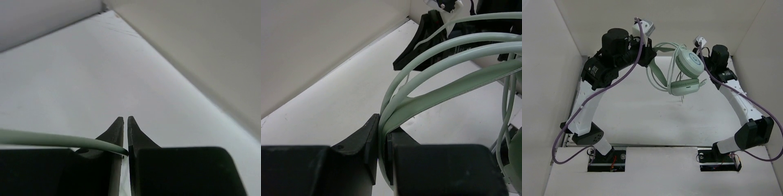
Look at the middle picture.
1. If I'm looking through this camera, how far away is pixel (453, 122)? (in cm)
~64.5 cm
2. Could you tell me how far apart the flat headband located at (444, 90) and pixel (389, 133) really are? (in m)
~0.044 m
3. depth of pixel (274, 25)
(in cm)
~46.5 cm
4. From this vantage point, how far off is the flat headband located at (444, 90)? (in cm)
~10.0 cm
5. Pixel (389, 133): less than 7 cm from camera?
no
